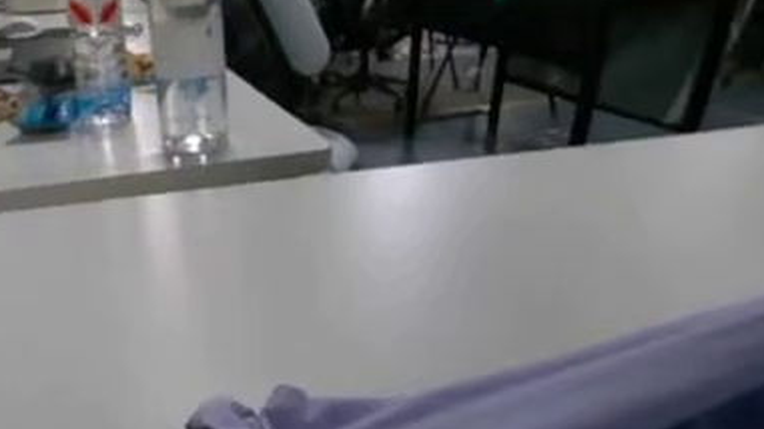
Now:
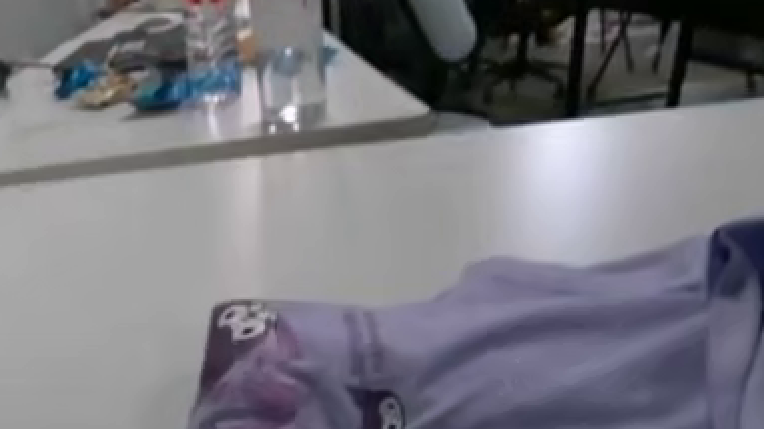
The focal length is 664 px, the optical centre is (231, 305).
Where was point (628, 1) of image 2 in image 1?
[454, 28]
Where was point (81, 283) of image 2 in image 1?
[11, 352]
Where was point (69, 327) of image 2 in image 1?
[12, 410]
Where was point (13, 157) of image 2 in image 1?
out of view
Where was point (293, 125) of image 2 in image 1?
[199, 156]
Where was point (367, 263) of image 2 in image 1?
[319, 320]
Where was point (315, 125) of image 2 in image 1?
[222, 156]
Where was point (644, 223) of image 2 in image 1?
[562, 272]
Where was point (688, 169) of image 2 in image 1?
[581, 214]
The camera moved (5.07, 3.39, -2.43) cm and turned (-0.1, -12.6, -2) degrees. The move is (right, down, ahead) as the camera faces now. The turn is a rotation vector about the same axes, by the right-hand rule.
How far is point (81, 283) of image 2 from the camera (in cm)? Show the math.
Same point in image 1: (11, 352)
Lens distortion: small
Corrected for the turn = (11, 352) rotated by (0.1, 12.6, 2) degrees = (163, 344)
Parallax in x = 163 - 81 = 82 px
Pixels from centre = 163 - 231 = -68 px
Depth = (focal length * move right - pixels from centre * move ahead) / parallax = (664 * 5.07 - (-68) * (-2.43)) / 82 = (3366.48 - 165.24) / 82 = 3201.24 / 82 = 39.0 cm
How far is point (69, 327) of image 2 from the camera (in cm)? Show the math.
Same point in image 1: (12, 410)
Lens distortion: small
Corrected for the turn = (12, 410) rotated by (0.1, 12.6, 2) degrees = (162, 399)
Parallax in x = 162 - 69 = 93 px
Pixels from centre = 162 - 231 = -69 px
Depth = (focal length * move right - pixels from centre * move ahead) / parallax = (664 * 5.07 - (-69) * (-2.43)) / 93 = (3366.48 - 167.67) / 93 = 3198.81 / 93 = 34.4 cm
